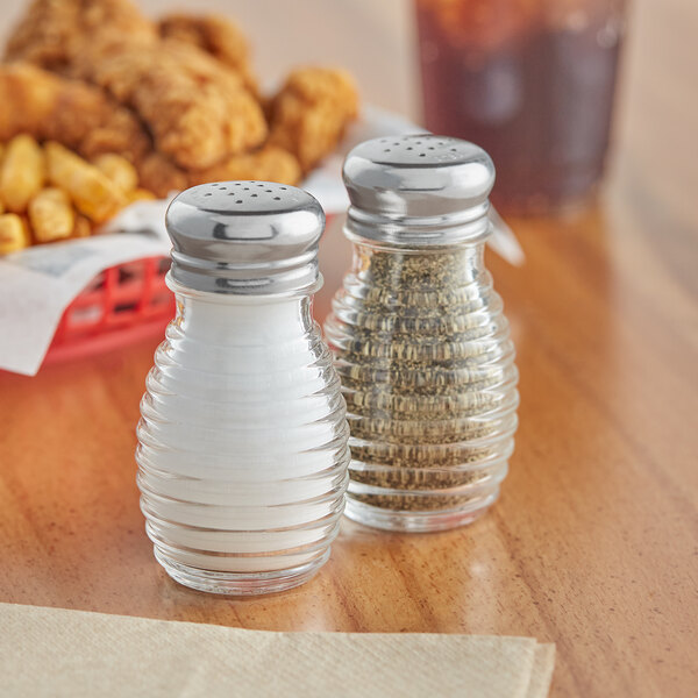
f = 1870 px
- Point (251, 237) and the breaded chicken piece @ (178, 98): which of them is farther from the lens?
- the breaded chicken piece @ (178, 98)
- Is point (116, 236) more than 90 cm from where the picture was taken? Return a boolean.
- false
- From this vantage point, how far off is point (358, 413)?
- approximately 43.5 cm
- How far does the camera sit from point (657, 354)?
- approximately 54.7 cm
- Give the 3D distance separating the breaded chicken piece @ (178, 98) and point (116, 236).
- approximately 6.0 cm
